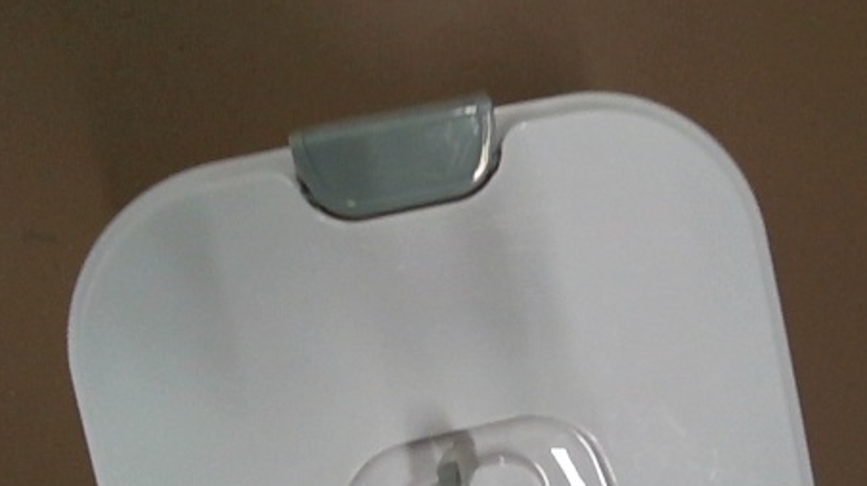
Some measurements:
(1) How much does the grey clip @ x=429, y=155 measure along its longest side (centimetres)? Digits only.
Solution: 6.1
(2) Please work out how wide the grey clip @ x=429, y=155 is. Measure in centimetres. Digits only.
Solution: 2.9
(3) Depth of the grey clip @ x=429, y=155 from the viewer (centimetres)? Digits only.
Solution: 22.8
